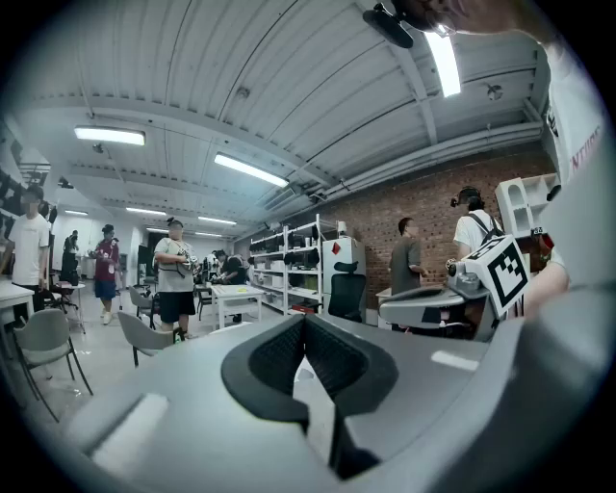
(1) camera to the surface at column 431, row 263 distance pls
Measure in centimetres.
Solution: 167.2 cm
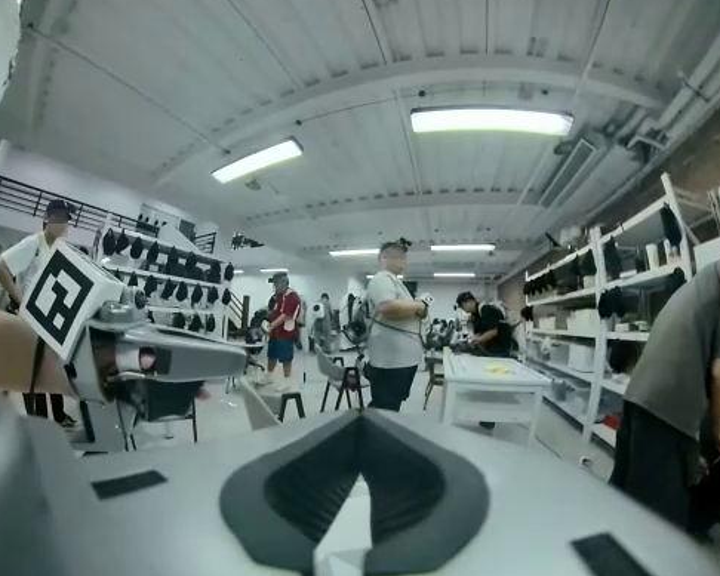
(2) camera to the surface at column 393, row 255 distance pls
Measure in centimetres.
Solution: 159.9 cm
